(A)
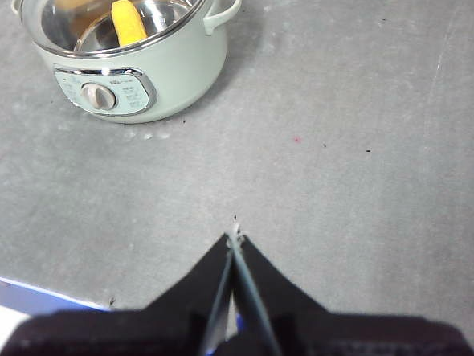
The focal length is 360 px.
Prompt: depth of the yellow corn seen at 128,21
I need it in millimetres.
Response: roughly 495 millimetres

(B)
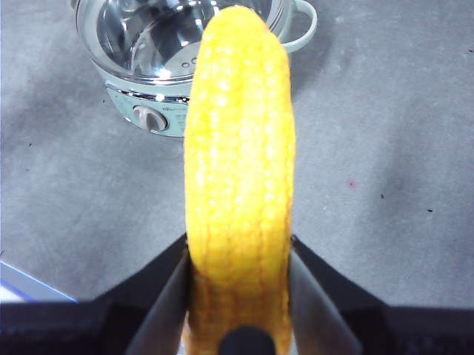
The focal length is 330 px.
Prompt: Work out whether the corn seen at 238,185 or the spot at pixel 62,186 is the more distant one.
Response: the spot at pixel 62,186

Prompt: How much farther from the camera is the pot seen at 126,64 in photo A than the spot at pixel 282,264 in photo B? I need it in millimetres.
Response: 292 millimetres

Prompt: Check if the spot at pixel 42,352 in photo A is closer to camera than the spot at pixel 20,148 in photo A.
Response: yes

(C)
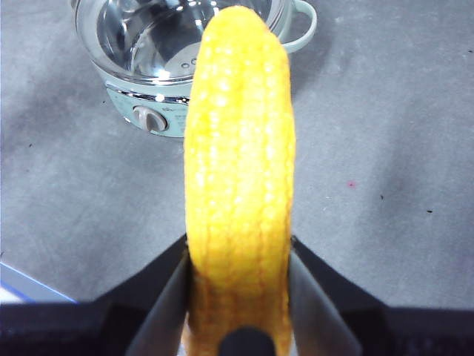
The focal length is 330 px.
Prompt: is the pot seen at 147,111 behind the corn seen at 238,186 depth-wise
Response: yes

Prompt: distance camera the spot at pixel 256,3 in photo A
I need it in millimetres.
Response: roughly 605 millimetres

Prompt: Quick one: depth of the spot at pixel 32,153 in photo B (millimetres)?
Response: roughly 479 millimetres

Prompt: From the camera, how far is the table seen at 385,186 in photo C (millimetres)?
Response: roughly 398 millimetres

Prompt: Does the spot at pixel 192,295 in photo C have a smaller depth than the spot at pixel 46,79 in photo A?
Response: yes

